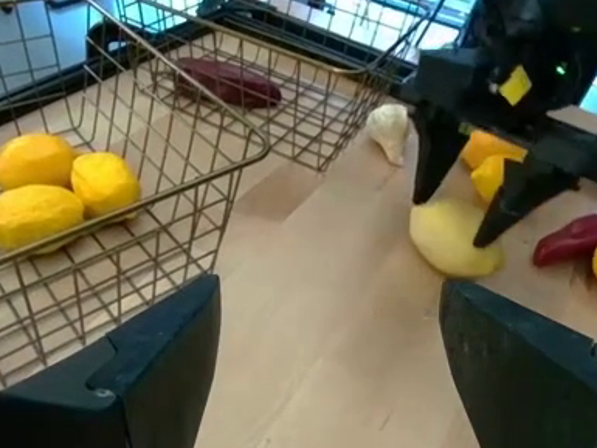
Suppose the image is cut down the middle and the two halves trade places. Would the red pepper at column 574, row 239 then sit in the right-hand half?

no

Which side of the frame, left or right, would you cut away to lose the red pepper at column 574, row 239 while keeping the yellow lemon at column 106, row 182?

right

